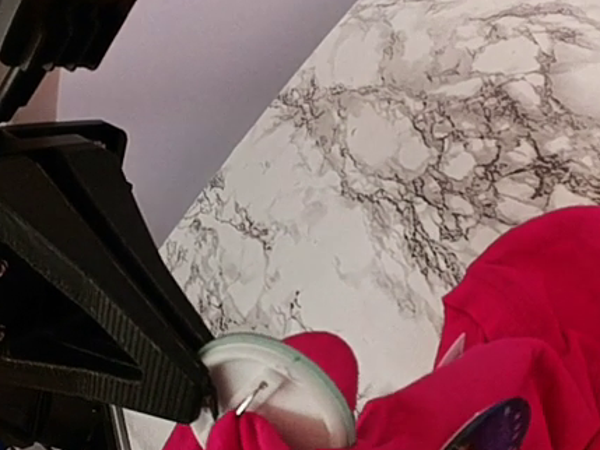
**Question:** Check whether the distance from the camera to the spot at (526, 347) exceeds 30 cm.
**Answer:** No

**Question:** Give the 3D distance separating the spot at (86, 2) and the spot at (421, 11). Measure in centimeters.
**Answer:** Around 39.2 cm

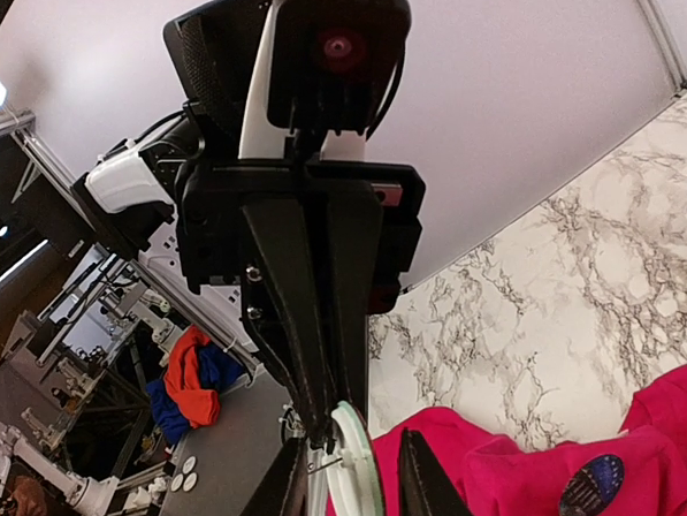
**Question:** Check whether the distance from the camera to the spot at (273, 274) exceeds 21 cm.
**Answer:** No

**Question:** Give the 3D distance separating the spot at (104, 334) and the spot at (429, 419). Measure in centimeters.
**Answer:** Around 403.3 cm

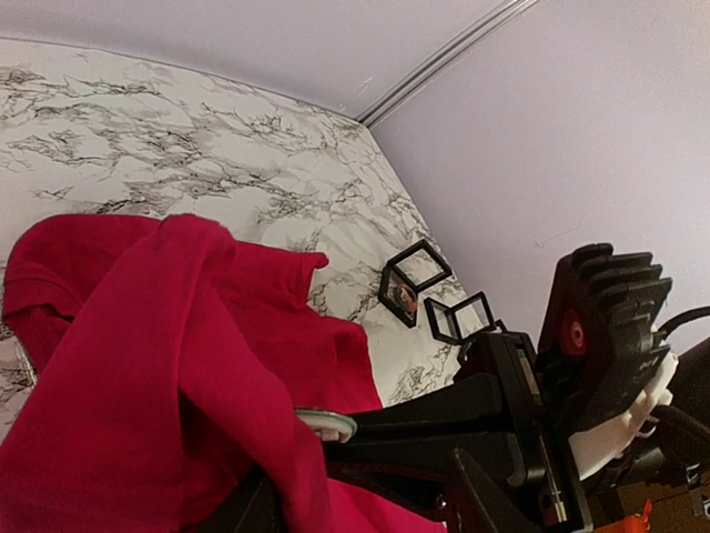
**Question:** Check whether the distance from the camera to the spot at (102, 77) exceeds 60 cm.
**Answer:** No

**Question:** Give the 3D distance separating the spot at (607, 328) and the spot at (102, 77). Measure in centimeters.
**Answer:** Around 46.3 cm

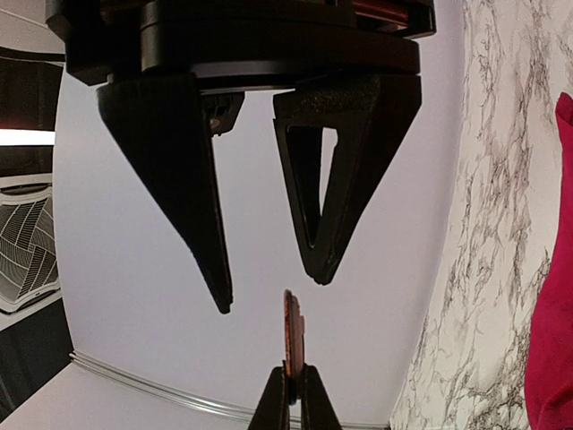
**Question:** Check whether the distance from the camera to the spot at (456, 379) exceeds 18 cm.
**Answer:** Yes

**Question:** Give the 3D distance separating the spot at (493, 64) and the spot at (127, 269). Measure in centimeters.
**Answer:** Around 84.0 cm

